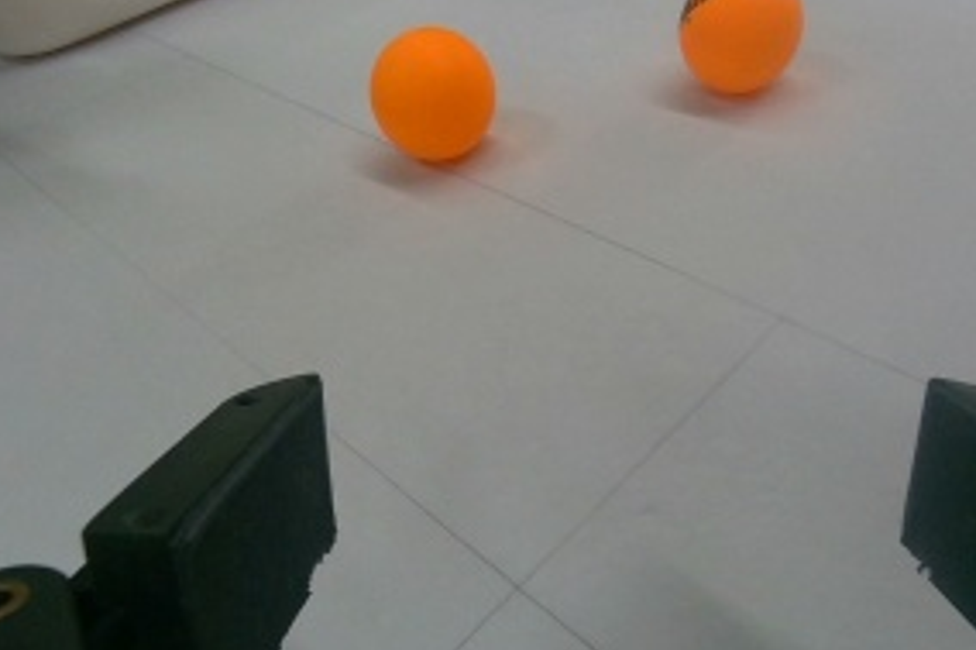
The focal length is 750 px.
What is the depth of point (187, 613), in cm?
6.4
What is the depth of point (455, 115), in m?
0.228
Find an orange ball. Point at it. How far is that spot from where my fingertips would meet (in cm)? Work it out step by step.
Where the fingertips would meet: pixel (607, 424), depth ≈ 11.2 cm
Orange ball: pixel (431, 70), depth ≈ 22.2 cm
Ahead = object depth - fingertip depth = 22.2 - 11.2 = 11.0 cm
Right of the fingertips ≈ -4.4 cm
Down from the fingertips ≈ -9.9 cm
Total distance = sqrt(ahead^2 + right^2 + down^2) = sqrt(11.0^2 + (-4.4)^2 + (-9.9)^2) = 15.4 cm
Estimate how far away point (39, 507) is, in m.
0.168
